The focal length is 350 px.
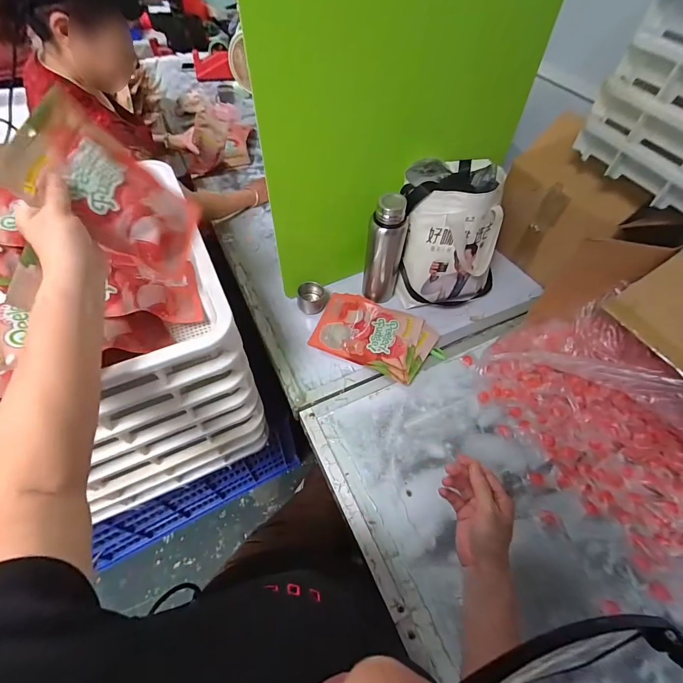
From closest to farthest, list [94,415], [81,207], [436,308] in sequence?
1. [94,415]
2. [81,207]
3. [436,308]

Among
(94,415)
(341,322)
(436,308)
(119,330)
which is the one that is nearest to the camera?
(94,415)

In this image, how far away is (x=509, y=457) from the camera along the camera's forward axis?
0.626 metres

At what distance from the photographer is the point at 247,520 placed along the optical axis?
1.136m

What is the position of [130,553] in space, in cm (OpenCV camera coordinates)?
(-62.9, 63.2, 103.1)

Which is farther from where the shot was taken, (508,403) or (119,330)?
(508,403)

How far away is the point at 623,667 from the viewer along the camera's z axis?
0.464 m

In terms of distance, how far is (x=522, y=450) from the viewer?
63.1cm

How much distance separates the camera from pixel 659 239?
59.6cm

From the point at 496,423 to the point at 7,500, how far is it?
692 millimetres

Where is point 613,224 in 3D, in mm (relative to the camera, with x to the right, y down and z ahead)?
(537, -231, 682)

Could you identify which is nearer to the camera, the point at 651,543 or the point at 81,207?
the point at 81,207

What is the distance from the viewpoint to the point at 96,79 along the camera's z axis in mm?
719

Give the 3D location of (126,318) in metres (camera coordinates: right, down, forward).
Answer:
(-0.293, -0.031, 0.469)

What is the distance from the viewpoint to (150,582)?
40.29 inches

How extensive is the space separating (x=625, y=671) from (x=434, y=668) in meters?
0.256

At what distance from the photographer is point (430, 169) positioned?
751 mm

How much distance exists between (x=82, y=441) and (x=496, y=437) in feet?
2.093

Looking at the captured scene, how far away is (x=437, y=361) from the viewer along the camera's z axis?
74.2 cm

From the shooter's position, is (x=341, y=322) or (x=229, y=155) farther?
(x=229, y=155)

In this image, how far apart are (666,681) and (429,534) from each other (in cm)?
33.4

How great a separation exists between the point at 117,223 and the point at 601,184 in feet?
2.839

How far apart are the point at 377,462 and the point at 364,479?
1.52 inches
